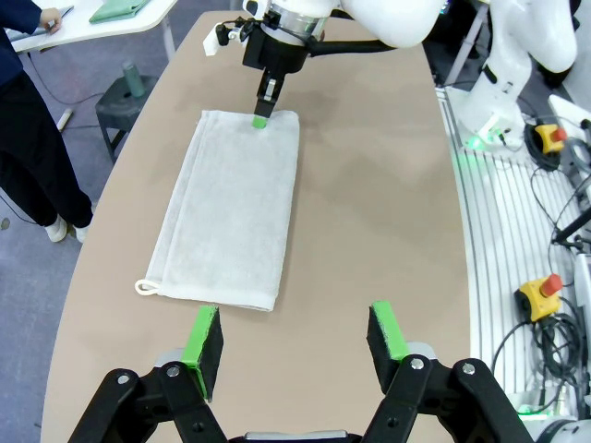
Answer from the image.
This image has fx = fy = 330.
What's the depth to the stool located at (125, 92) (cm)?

The camera is 126.2 cm from the stool located at (125, 92).

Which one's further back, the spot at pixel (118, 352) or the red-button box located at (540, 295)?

That's the red-button box located at (540, 295).

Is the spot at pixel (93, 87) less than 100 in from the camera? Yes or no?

yes

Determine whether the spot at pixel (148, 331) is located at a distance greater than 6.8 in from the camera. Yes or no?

yes

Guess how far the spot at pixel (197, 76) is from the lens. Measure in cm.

About 63.9 cm.

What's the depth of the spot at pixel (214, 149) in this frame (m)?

It's about 0.546 m away.

